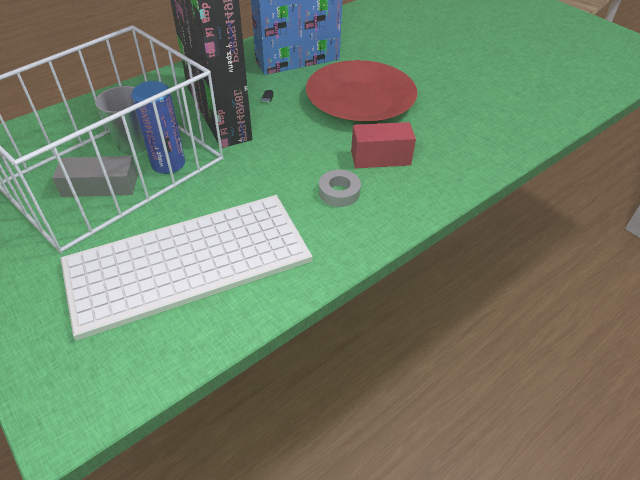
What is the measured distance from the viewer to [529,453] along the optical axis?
1165mm

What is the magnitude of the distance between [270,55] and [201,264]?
1.632 ft

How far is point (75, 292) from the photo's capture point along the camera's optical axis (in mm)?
645

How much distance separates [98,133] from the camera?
888 millimetres

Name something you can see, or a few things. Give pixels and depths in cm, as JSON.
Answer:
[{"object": "plate", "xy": [361, 90], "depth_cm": 98.2}]

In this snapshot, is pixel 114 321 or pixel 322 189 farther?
pixel 322 189

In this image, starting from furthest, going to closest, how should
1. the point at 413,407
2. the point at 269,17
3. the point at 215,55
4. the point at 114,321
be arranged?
the point at 413,407 > the point at 269,17 > the point at 215,55 > the point at 114,321

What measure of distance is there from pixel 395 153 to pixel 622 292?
3.307 feet

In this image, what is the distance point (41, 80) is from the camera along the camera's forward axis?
2.155 metres

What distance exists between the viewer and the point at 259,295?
0.667m

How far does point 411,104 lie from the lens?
91.8cm

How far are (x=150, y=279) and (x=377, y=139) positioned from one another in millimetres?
386

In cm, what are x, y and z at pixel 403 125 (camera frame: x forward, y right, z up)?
(82.6, 13.0, 17.8)

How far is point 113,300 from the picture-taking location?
63.8 centimetres

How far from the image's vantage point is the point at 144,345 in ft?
2.021

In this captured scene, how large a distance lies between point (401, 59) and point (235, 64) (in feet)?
1.398

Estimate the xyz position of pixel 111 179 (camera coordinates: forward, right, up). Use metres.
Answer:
(0.764, -0.300, 0.087)

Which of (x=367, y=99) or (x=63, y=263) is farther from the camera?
(x=367, y=99)
